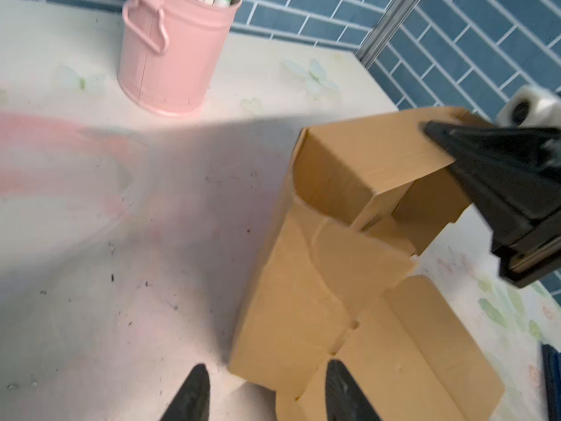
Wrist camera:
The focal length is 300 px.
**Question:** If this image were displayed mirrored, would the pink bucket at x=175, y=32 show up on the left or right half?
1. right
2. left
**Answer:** 1.

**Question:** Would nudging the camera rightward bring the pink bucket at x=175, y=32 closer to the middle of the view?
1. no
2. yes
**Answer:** 1.

